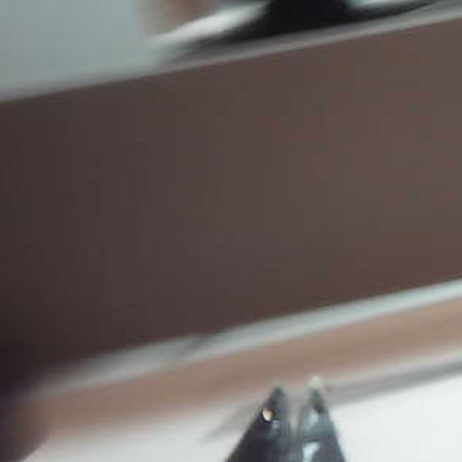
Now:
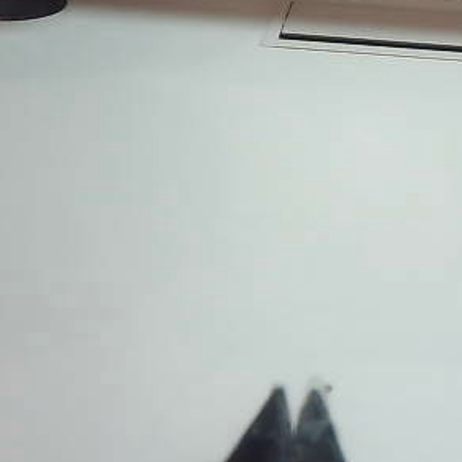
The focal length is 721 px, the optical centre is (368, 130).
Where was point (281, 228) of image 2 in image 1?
out of view
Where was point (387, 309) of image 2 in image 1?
out of view
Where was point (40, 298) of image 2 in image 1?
out of view
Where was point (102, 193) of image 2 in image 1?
out of view
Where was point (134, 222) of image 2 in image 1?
out of view
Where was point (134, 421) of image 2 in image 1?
out of view
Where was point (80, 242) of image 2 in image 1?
out of view
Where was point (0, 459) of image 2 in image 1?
out of view
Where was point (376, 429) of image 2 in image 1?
out of view
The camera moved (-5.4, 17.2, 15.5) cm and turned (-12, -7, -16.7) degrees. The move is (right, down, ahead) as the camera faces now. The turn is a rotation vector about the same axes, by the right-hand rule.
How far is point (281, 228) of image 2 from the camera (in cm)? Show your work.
Same point in image 1: out of view, so can't triangulate
Estimated depth ≈ 37.3 cm
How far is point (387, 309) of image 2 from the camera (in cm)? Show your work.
Same point in image 1: out of view, so can't triangulate
Estimated depth ≈ 32.8 cm
